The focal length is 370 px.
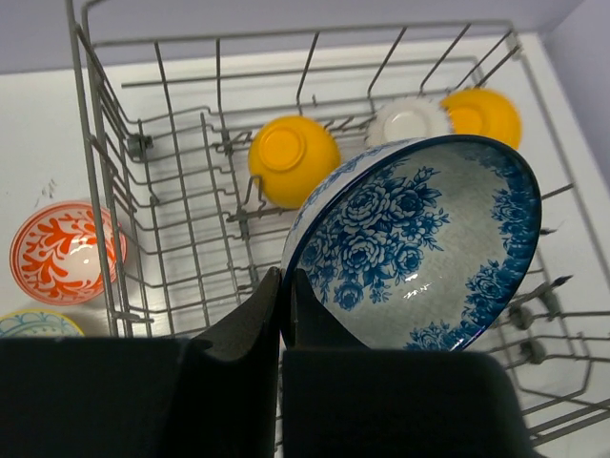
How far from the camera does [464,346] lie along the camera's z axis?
0.18m

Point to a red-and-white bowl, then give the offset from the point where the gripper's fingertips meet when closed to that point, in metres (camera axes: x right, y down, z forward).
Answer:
(65, 253), offset (-0.273, 0.008, 0.283)

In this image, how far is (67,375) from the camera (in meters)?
0.03

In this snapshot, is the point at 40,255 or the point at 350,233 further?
the point at 40,255

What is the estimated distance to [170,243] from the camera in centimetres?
45.6

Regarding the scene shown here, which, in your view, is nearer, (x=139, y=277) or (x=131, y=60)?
(x=139, y=277)

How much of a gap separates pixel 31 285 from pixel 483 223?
0.44m

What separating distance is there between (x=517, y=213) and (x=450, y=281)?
0.158ft

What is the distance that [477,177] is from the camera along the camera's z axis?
16.2 cm

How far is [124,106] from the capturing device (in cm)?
48.8

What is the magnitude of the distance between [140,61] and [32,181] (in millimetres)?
212

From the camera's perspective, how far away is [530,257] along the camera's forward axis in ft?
0.55

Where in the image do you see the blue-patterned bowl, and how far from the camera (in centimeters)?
[419,239], 19.5 centimeters

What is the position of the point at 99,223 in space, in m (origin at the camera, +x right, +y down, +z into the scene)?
(-0.140, -0.005, 0.254)

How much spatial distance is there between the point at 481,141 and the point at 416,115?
31.2cm

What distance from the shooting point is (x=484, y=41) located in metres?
0.66

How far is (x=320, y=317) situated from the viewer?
9.4 centimetres

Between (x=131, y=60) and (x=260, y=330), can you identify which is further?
(x=131, y=60)

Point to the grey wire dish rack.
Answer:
(95, 191)

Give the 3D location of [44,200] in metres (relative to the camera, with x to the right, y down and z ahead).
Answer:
(-0.321, -0.038, 0.456)

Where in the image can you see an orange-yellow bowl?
(291, 157)
